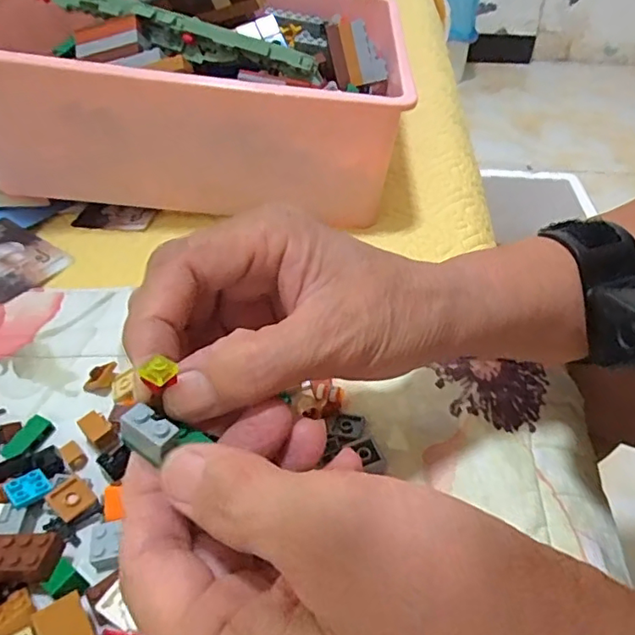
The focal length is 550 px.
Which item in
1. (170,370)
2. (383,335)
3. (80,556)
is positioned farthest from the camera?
(80,556)

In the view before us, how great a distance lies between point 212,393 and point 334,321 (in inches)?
1.79

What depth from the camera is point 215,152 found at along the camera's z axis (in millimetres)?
386

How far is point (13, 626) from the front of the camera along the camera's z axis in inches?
8.82

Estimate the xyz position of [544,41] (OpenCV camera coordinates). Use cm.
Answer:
(78.5, -95.3, 181.4)

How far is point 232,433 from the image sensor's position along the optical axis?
0.182 metres

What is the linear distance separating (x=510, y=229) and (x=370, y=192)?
0.630 metres

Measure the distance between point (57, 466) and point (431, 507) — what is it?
0.220 m

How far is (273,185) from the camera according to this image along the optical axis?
16.08 inches

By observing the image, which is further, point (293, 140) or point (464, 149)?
point (464, 149)

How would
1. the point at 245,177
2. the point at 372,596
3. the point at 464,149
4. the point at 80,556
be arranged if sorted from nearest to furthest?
the point at 372,596 < the point at 80,556 < the point at 245,177 < the point at 464,149

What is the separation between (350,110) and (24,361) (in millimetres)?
246

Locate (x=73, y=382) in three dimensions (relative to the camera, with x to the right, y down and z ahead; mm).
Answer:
(-134, 35, 315)

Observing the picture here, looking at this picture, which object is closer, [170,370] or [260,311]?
[170,370]

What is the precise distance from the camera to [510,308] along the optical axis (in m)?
0.226

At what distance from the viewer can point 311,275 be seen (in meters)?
0.198

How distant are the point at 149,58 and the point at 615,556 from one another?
0.407 meters

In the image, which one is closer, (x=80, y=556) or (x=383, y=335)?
(x=383, y=335)

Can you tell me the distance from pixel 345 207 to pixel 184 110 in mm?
131

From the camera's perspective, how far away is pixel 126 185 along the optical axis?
0.396 metres

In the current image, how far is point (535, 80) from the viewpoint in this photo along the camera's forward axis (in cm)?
177.8

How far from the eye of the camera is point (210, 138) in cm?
37.6

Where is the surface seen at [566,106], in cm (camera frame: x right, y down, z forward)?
(76.6, -65.0, 161.6)
